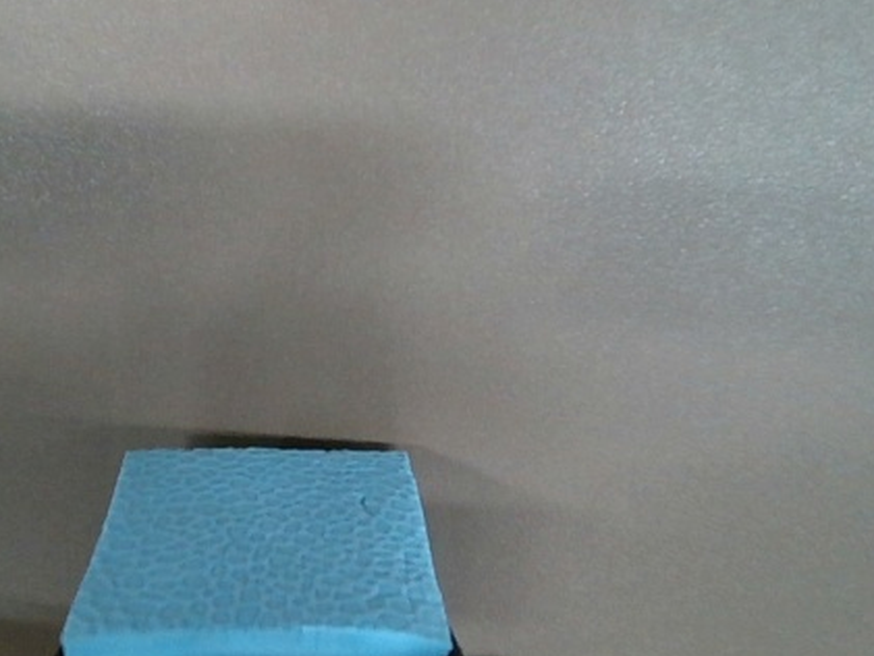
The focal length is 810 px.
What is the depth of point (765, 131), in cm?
15.7
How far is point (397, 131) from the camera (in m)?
0.17
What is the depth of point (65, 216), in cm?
17.9
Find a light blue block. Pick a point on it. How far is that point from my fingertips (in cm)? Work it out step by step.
Where the fingertips would meet: pixel (267, 613), depth: about 16.4 cm
Light blue block: pixel (258, 623), depth: about 12.1 cm
Forward = object depth - fingertip depth = 12.1 - 16.4 = -4.3 cm
Right of the fingertips: about 0.1 cm
Down from the fingertips: about -1.4 cm
Straight-line distance = sqrt(forward^2 + right^2 + down^2) = sqrt((-4.3)^2 + 0.1^2 + (-1.4)^2) = 4.5 cm
